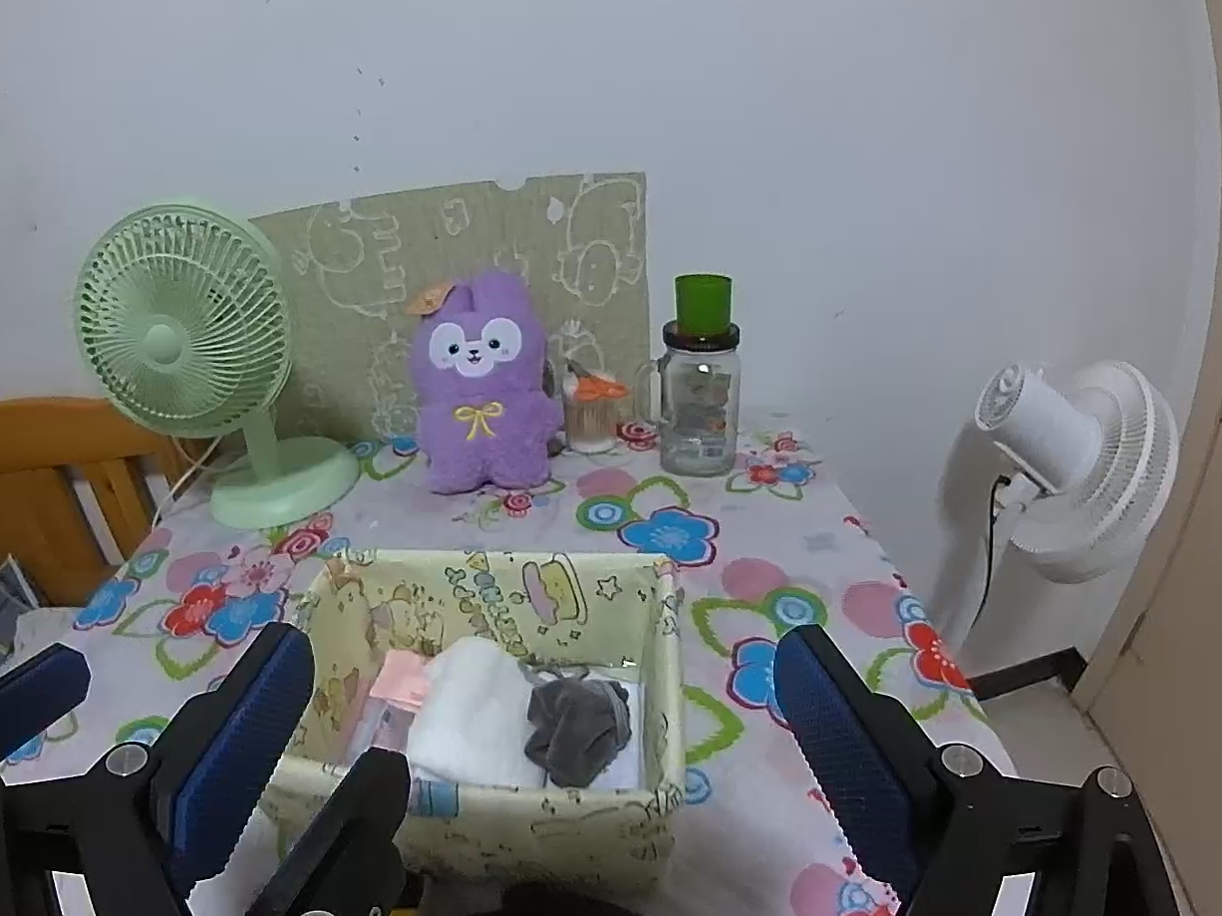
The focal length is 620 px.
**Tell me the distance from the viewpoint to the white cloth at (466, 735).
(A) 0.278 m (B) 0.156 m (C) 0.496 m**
A

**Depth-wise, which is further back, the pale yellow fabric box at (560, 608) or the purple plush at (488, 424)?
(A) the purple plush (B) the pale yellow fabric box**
A

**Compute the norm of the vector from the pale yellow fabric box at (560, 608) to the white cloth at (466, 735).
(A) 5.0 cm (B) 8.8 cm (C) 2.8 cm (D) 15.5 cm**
B

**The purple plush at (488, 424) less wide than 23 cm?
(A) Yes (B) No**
A

